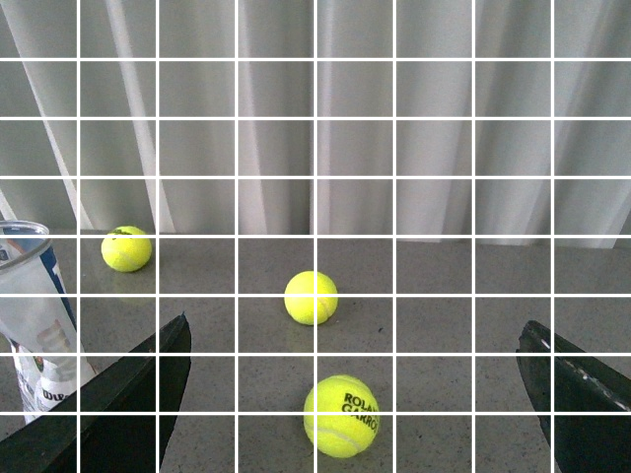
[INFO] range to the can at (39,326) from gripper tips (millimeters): 245
